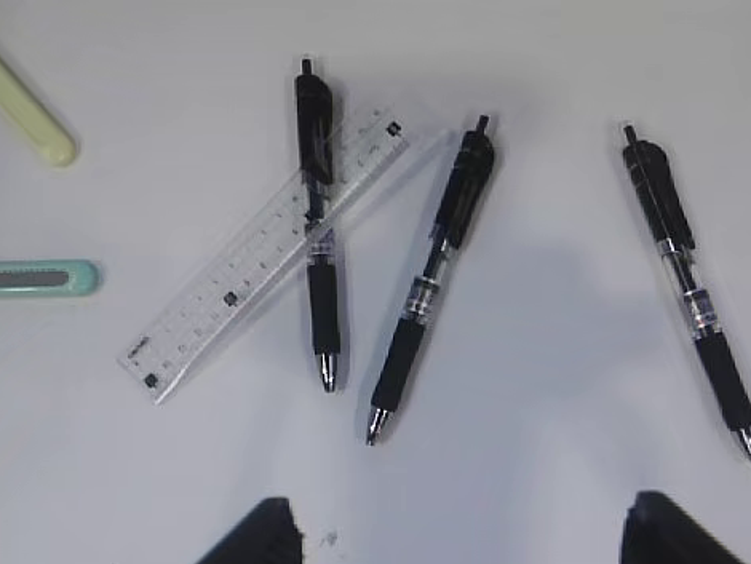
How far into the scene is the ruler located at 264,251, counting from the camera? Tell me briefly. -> Roughly 33.6 cm.
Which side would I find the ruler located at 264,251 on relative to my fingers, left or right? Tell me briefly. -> Should be left.
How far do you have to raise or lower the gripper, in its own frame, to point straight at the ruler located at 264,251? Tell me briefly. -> Move 2.6 cm down.
